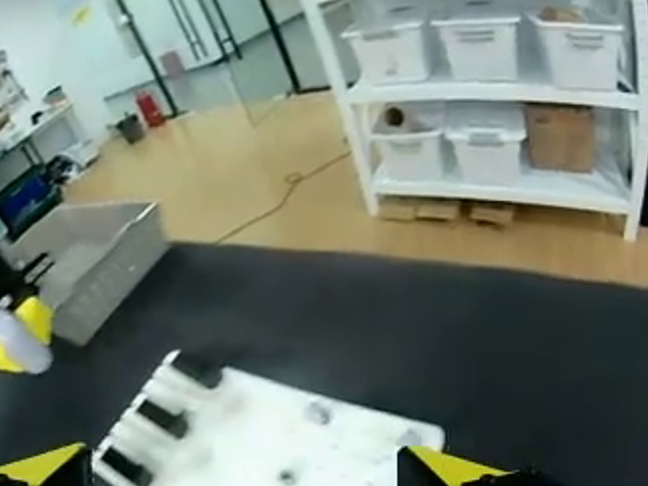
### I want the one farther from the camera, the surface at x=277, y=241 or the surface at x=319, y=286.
The surface at x=277, y=241

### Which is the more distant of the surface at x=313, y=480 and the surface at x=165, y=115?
The surface at x=165, y=115

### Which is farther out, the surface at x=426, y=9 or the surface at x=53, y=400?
The surface at x=426, y=9

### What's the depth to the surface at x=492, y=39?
121 cm

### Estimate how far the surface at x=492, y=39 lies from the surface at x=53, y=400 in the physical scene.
148 cm

